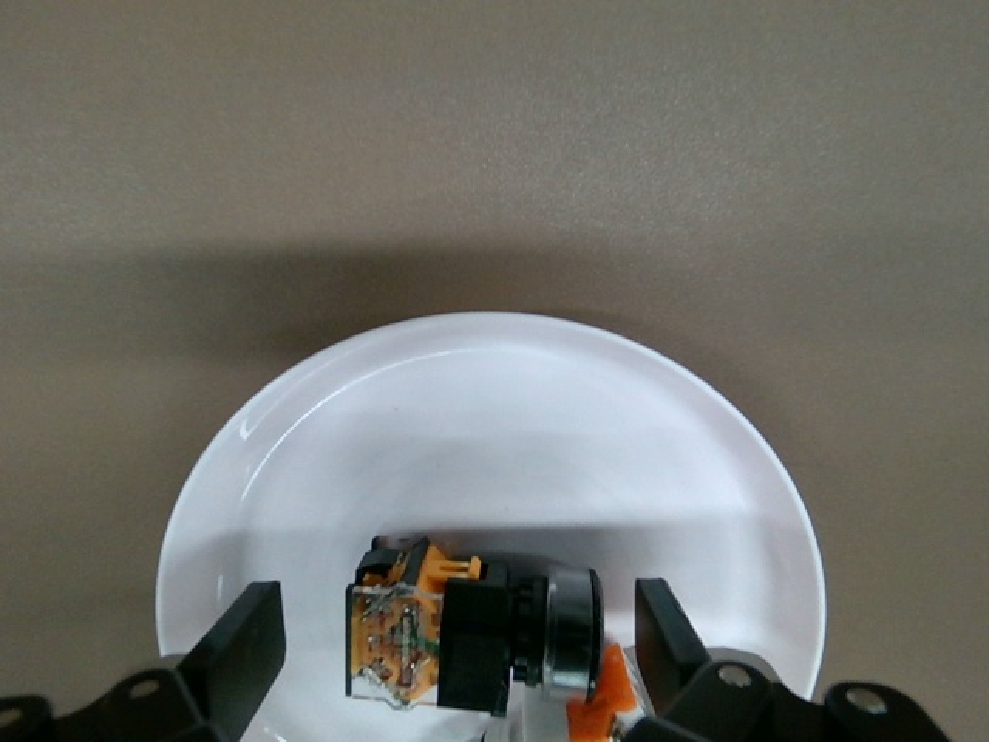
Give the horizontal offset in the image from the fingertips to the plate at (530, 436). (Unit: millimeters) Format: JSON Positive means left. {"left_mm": -20}
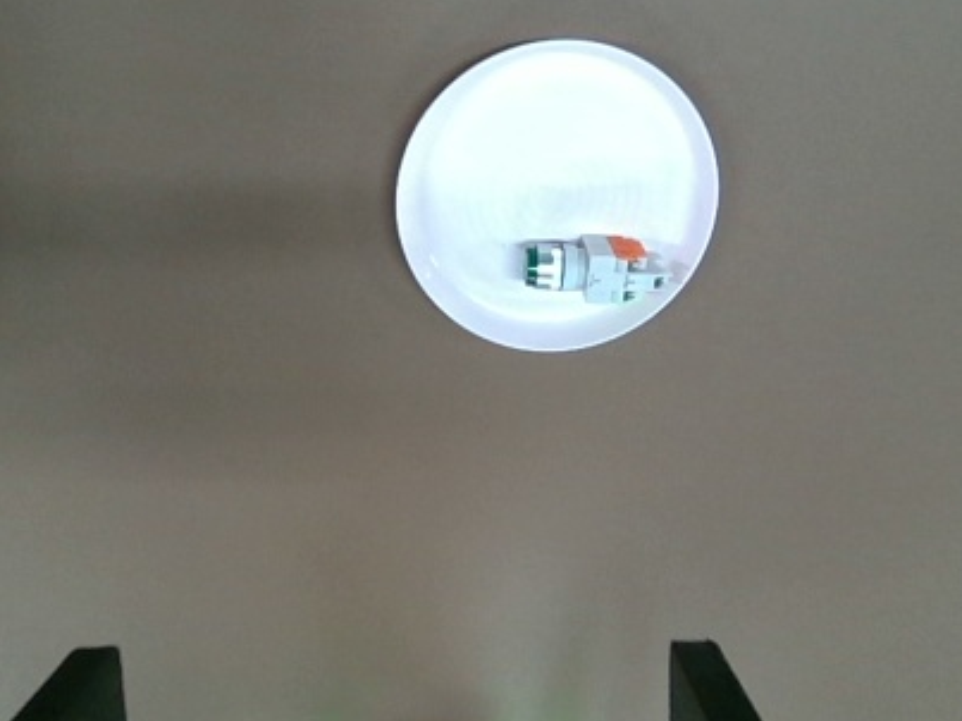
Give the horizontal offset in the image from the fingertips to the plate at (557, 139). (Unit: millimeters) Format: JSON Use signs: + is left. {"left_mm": -70}
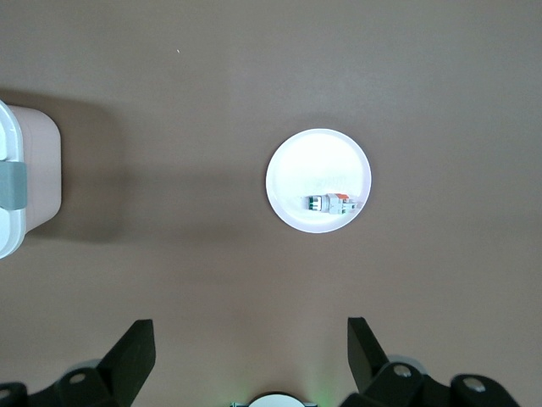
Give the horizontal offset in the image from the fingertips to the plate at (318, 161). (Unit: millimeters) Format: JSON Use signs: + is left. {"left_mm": -96}
